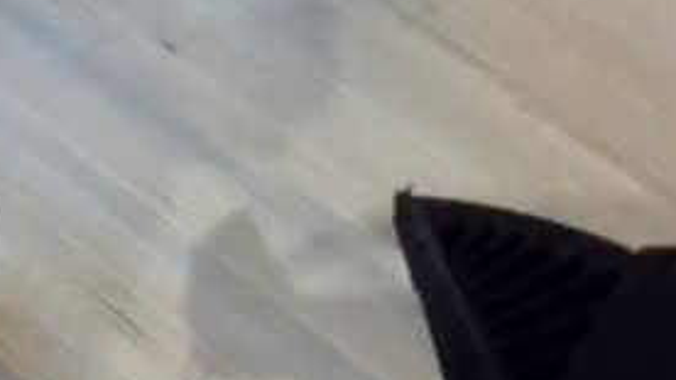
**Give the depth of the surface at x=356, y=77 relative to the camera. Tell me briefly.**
Estimated at 437 millimetres.

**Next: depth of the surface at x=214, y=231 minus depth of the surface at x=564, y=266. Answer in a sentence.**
It's 282 millimetres deeper.

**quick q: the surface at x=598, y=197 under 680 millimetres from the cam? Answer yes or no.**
Yes.

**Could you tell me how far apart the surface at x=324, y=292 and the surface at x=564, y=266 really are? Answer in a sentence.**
They're about 287 millimetres apart.

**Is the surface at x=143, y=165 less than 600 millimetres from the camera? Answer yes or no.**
Yes.

